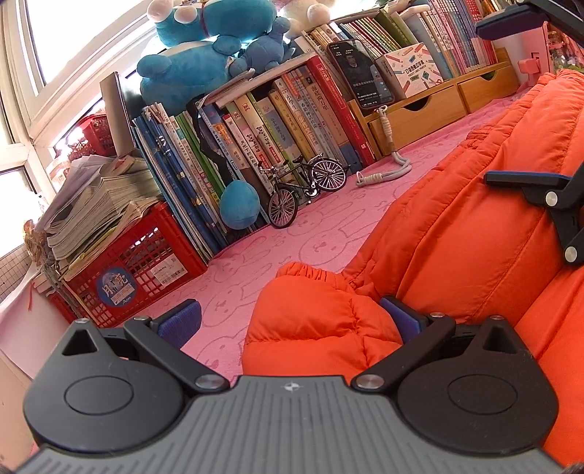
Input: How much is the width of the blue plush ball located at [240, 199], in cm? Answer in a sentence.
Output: For the blue plush ball located at [240, 199], the width is 6.5 centimeters.
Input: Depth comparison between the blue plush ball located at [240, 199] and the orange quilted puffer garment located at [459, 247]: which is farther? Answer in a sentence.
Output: Ranking the blue plush ball located at [240, 199] and the orange quilted puffer garment located at [459, 247] by depth, the farther comes out as the blue plush ball.
